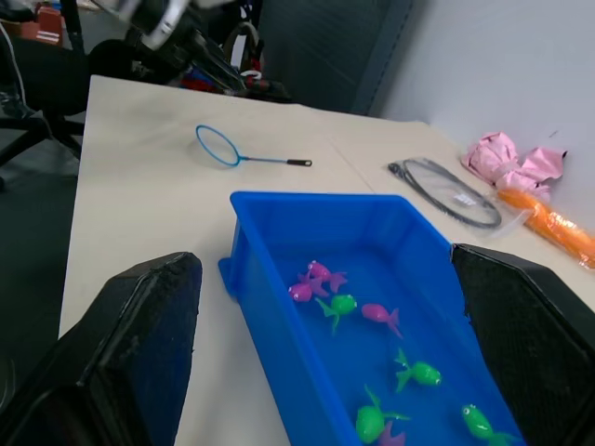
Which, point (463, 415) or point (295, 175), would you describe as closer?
point (463, 415)

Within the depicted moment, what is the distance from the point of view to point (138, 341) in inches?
2.37

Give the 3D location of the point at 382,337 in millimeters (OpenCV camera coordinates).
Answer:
(72, 99, 308)

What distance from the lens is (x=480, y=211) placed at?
62.8 cm

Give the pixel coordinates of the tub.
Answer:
(321, 210)

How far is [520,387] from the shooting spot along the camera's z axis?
2.75 inches

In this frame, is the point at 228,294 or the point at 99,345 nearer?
the point at 99,345

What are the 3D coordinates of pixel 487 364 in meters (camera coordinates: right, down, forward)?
(0.044, 0.033, 0.082)

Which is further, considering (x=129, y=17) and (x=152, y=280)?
(x=129, y=17)

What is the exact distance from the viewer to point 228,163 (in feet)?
1.631

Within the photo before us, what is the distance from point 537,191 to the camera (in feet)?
2.341

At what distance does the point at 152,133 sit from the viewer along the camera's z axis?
0.509m

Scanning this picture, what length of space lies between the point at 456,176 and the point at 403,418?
0.593 m

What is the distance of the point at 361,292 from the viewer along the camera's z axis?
0.345 metres

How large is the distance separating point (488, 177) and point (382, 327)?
0.593m

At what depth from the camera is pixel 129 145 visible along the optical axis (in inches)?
18.54

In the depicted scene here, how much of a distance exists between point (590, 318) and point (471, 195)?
676mm

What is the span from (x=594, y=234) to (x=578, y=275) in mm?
164
